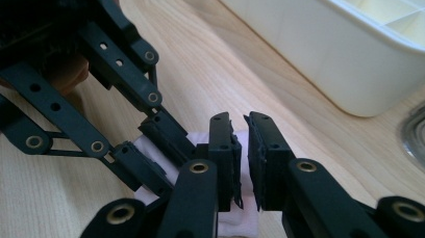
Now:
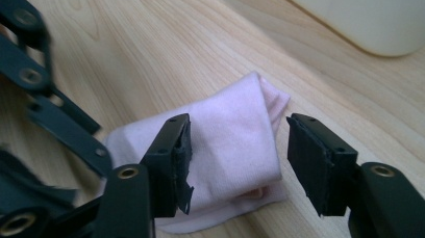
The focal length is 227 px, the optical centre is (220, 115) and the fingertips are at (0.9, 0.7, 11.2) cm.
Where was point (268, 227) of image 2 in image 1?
out of view
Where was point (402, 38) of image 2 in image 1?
[368, 105]
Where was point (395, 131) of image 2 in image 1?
[359, 175]
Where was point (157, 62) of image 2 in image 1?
[177, 97]
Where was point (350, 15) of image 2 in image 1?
[332, 81]
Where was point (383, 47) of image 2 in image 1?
[355, 108]
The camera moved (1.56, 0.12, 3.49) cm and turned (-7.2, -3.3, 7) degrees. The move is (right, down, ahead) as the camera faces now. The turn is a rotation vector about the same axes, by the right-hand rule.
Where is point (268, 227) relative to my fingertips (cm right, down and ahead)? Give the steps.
Same point in image 1: out of view, so can't triangulate
Depth ≈ 10.7 cm
Right of the camera = (x − centre x) × depth ÷ focal length = (268 − 220) × 10.7 ÷ 227 = 2.3 cm
Down from the camera = (y − centre y) × depth ÷ focal length = (227 − 115) × 10.7 ÷ 227 = 5.3 cm
Offset = (right, down, depth) − fingertips = (2.3, 5.3, 10.7) − (0.9, 0.7, 11.2) = (1.4, 4.6, -0.5) cm
Between the fingers? no
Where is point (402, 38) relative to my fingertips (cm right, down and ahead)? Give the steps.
Same point in image 1: (368, 105)
Lens distortion: small
With the camera's turn undone = (368, 105) rotated by (7.2, 3.3, -7) degrees = (386, 55)
Shift in y = 55 − 38 = 17 px
Pixels from centre = 55 − 115 = -60 px
Depth = (focal length × move down − pixels from centre × move ahead) ÷ shift = (227 × 0.12 − (-60) × 3.49) ÷ 17 = (27.24 − (-209.4)) ÷ 17 = 236.64 ÷ 17 = 13.9 cm
Right of the camera ≈ 11.3 cm
Down from the camera ≈ -4.7 cm
Offset = (right, down, depth) − fingertips = (11.3, -4.7, 13.9) − (0.9, 0.7, 11.2) = (10.4, -5.4, 2.7) cm
Between the fingers? no
